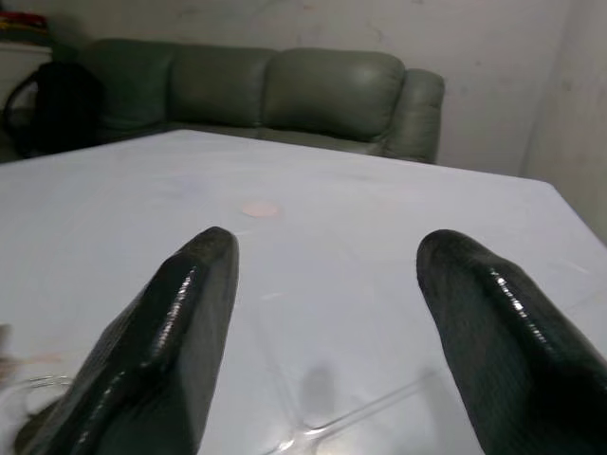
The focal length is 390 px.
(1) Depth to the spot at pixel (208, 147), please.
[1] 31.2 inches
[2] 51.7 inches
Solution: [1] 31.2 inches
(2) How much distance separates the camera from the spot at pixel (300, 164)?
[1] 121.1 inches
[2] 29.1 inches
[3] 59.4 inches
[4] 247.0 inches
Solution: [2] 29.1 inches
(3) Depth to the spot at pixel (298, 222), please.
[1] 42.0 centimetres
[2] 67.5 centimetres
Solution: [1] 42.0 centimetres
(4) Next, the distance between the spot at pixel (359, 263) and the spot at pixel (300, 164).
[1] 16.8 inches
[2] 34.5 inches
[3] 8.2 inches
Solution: [1] 16.8 inches
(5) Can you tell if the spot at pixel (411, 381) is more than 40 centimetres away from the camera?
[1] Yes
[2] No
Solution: [2] No
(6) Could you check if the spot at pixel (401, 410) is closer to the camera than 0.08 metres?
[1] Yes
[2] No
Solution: [2] No
